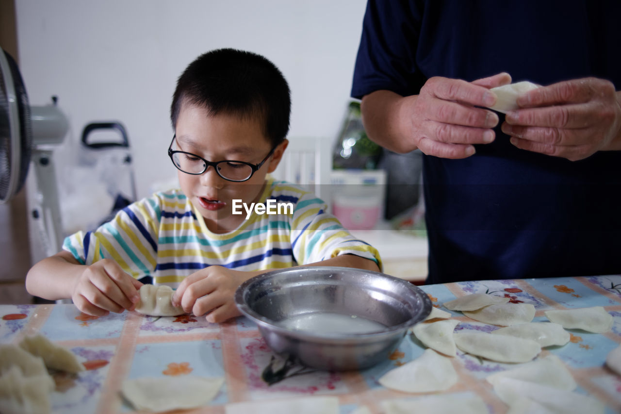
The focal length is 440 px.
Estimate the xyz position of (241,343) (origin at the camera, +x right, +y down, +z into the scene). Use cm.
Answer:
(-11, 21, 67)

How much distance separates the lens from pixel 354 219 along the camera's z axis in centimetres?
256

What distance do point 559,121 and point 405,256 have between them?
1857 millimetres

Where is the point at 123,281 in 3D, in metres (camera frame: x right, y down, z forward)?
(-0.32, 0.13, 0.74)

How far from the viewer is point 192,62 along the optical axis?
101cm

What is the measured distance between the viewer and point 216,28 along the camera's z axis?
248 centimetres

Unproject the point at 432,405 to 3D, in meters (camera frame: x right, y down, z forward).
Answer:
(0.15, 0.24, 0.52)

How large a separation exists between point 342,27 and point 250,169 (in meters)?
1.97

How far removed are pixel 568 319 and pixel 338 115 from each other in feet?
6.90

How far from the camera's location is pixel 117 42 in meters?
2.40

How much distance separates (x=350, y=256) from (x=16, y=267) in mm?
2115

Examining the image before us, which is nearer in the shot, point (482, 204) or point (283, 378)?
point (283, 378)

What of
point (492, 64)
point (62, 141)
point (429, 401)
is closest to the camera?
point (429, 401)

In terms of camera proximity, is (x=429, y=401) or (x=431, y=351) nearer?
(x=429, y=401)

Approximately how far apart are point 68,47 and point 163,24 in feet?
1.72

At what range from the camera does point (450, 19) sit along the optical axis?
3.28 feet

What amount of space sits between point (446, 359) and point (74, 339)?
1.83 feet

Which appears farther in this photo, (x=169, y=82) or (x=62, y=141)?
(x=169, y=82)

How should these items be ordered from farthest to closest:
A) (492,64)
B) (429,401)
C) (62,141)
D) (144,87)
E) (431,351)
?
(144,87)
(62,141)
(492,64)
(431,351)
(429,401)

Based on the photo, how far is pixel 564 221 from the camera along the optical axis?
40.8 inches

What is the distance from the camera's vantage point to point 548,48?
3.16ft

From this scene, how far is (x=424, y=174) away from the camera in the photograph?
121cm

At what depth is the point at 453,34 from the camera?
1.00 meters
